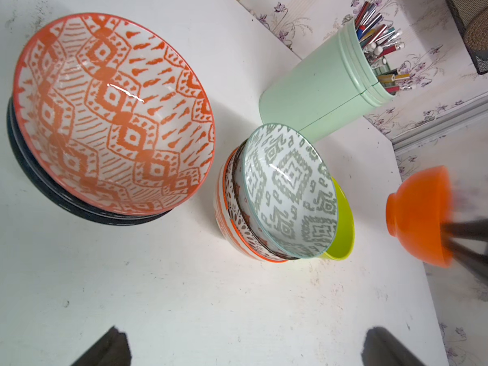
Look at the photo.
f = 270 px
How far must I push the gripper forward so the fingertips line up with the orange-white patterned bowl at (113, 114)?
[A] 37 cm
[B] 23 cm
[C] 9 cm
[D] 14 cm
D

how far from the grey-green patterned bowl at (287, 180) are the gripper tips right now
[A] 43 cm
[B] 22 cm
B

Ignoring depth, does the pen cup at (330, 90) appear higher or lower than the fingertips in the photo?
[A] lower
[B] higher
B

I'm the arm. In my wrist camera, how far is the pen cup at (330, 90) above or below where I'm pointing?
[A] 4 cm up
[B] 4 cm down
A

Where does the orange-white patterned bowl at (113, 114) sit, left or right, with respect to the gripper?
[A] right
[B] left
B

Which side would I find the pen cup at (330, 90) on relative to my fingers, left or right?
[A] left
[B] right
B

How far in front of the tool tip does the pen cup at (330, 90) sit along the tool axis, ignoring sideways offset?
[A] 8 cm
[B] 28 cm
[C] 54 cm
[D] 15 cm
B

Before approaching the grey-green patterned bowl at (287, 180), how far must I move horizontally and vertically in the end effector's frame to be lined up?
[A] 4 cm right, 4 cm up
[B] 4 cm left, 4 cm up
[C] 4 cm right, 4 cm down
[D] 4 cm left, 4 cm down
C

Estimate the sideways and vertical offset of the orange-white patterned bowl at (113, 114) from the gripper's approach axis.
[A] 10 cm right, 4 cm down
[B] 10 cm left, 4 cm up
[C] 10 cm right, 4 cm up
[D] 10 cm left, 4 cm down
B

